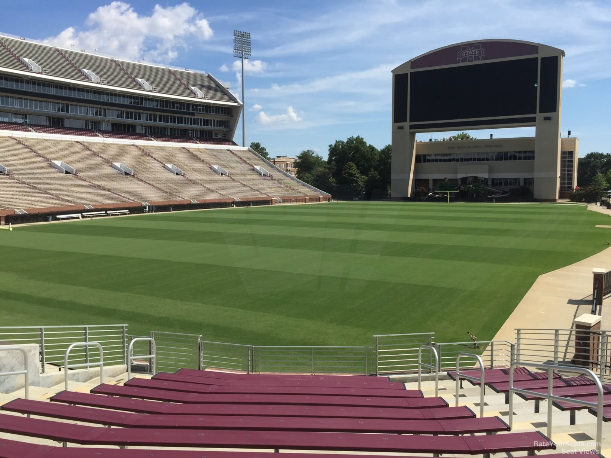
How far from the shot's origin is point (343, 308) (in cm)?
1623

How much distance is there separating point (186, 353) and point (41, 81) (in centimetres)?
6958

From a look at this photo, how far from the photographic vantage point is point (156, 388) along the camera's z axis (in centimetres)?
710

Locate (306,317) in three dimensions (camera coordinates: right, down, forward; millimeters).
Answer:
(18, 2764, 15219)

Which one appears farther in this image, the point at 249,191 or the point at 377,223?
the point at 249,191

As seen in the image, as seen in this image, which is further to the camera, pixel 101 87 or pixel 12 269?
pixel 101 87

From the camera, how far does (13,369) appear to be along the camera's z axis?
7871 mm

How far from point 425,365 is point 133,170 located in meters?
63.8

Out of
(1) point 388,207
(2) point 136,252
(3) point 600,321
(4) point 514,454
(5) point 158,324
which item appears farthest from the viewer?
(1) point 388,207

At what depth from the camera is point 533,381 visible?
7.02 m

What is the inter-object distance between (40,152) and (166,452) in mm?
64769

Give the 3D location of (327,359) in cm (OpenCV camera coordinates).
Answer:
(57, 331, 1234)

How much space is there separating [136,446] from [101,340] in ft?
30.0

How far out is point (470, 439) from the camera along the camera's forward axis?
4.49 meters

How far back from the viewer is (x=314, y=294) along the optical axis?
18031 millimetres

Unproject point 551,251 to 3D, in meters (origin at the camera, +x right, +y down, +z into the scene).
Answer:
(13.91, 1.28, 27.44)

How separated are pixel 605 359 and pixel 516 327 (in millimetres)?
4192

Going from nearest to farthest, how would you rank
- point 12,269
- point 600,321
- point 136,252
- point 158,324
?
point 600,321
point 158,324
point 12,269
point 136,252

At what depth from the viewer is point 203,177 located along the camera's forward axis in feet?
238

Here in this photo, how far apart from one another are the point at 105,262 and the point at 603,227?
122 feet

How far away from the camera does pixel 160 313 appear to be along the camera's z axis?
15492 mm

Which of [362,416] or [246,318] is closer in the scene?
[362,416]

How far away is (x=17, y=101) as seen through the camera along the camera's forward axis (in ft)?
218
